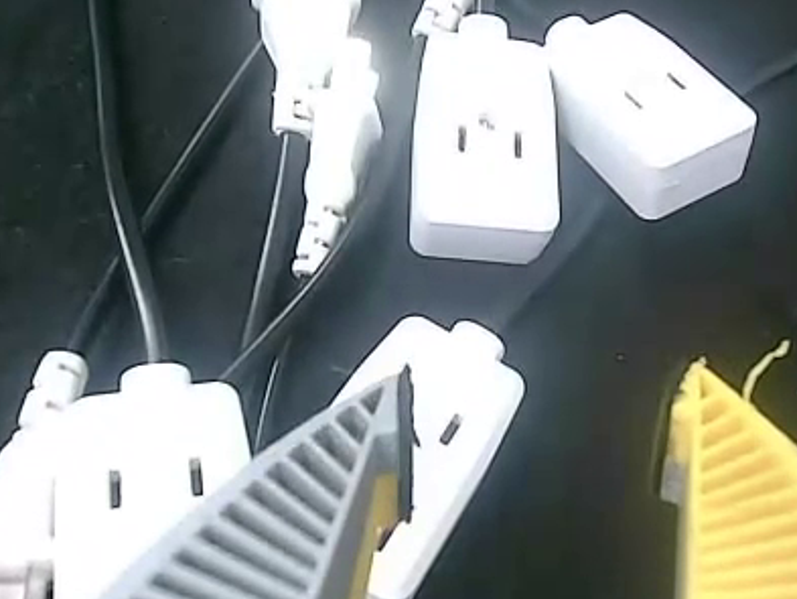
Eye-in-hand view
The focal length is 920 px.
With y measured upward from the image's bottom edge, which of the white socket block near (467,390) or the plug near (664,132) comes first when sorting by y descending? the plug
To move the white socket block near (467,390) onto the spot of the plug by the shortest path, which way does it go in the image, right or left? right
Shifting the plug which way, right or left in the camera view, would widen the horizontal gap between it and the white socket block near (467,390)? right
